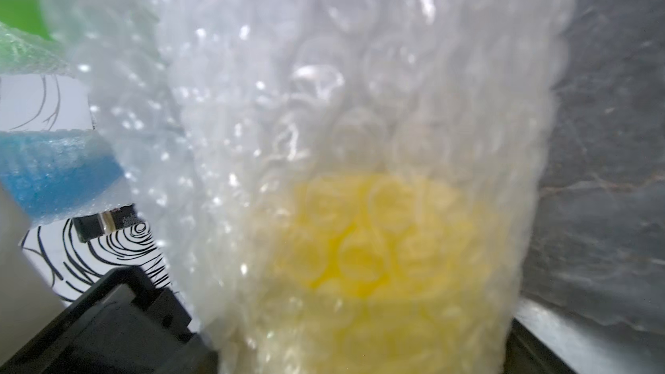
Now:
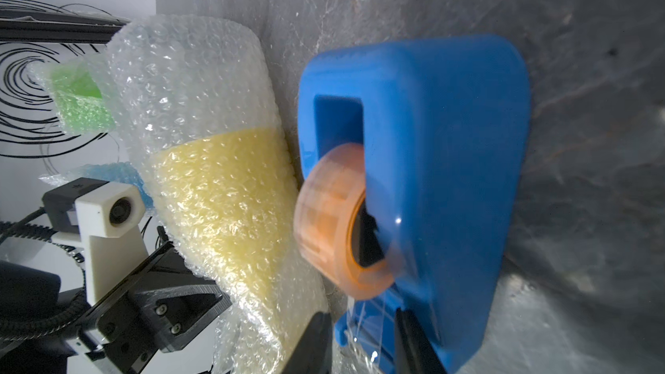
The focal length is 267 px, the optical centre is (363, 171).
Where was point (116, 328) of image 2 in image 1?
moved
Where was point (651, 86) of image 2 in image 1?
moved
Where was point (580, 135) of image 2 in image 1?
moved
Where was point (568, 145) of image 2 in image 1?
moved
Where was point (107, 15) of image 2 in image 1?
out of view
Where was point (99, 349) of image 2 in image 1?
moved
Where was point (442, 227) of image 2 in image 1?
out of view
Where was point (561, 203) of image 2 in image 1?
moved
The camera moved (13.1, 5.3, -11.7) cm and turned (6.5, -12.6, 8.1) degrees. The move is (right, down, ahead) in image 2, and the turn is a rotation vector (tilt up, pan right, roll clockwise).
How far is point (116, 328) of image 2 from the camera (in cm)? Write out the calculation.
Match in image 1: it moved, so can't triangulate
Depth: about 19.3 cm
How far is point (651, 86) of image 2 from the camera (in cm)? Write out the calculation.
Match in image 1: it moved, so can't triangulate
Depth: about 6.0 cm
